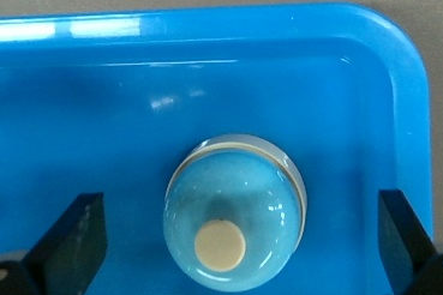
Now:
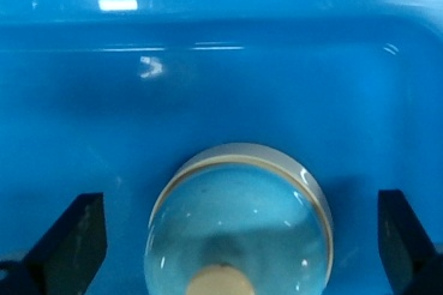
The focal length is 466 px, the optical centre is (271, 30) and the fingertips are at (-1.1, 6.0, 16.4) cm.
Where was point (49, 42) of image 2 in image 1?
[80, 58]
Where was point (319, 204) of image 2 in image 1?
[295, 180]
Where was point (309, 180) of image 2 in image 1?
[288, 163]
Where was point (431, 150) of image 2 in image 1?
[375, 136]
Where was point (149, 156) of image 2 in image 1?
[162, 146]
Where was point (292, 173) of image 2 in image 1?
[274, 156]
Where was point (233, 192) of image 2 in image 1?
[229, 169]
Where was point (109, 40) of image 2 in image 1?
[131, 57]
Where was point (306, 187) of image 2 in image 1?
[286, 168]
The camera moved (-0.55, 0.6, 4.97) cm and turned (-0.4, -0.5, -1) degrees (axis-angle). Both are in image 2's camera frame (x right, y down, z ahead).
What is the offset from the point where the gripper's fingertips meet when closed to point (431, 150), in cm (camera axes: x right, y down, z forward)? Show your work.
Match in image 1: (375, 136)
Lens distortion: small
Corrected for the turn = (375, 136) rotated by (0.4, 0.5, 1) degrees = (377, 135)
Parallax in x = 377 - 431 = -54 px
Pixels from centre = 377 - 271 = 106 px
Depth = (focal length * move right - pixels from centre * move ahead) / parallax = (466 * (-0.55) - 106 * 4.97) / (-54) = (-256.3 - 526.82) / (-54) = -783.12 / (-54) = 14.5 cm
Right of the camera = (x - centre x) * depth / focal length = (431 - 271) * 14.5 / 466 = 5.0 cm
Down from the camera = (y - centre y) * depth / focal length = (150 - 30) * 14.5 / 466 = 3.7 cm
From the fingertips = (right, down, depth) - fingertips = (5.0, 3.7, 14.5) - (-1.1, 6.0, 16.4) = (6.1, -2.3, -1.9) cm
Is that point where the fingertips would close? no
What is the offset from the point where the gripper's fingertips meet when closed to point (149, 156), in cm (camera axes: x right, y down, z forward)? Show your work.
Match in image 1: (162, 146)
Lens distortion: small
Corrected for the turn = (162, 146) rotated by (0.4, 0.5, 1) degrees = (164, 140)
Parallax in y = 140 - 156 = -16 px
Pixels from centre = 140 - 30 = 110 px
Depth = (focal length * move down - pixels from centre * move ahead) / parallax = (466 * 0.6 - 110 * 4.97) / (-16) = (279.6 - 546.7) / (-16) = -267.1 / (-16) = 16.7 cm
Right of the camera = (x - centre x) * depth / focal length = (149 - 271) * 16.7 / 466 = -4.4 cm
Down from the camera = (y - centre y) * depth / focal length = (156 - 30) * 16.7 / 466 = 4.5 cm
From the fingertips = (right, down, depth) - fingertips = (-4.4, 4.5, 16.7) - (-1.1, 6.0, 16.4) = (-3.3, -1.5, 0.3) cm
Is that point where the fingertips would close? maybe
